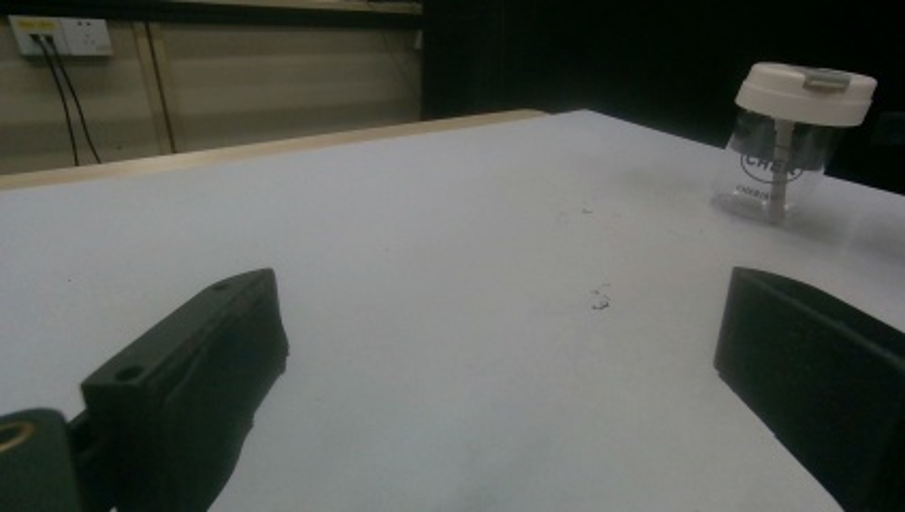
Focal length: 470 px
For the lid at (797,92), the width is 34 millimeters.
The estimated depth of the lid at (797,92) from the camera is 328 millimeters.
